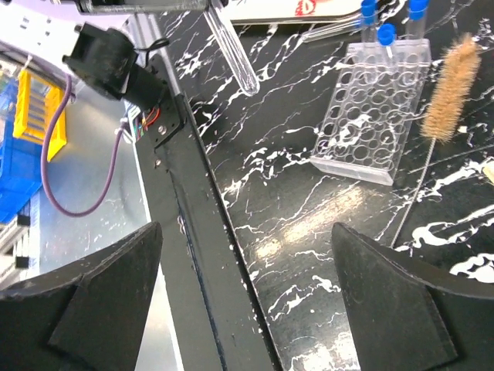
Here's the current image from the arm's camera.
With pixel x growing to the right, is the gripper's x-coordinate larger or smaller than the bristle brush at (461, 59)'s in the camera image?
Answer: Smaller
A vertical line starts at the photo's centre and slides sideways. To cross the bristle brush at (461, 59) before reaching a side edge, which way should it slide, right or left?
Answer: Right
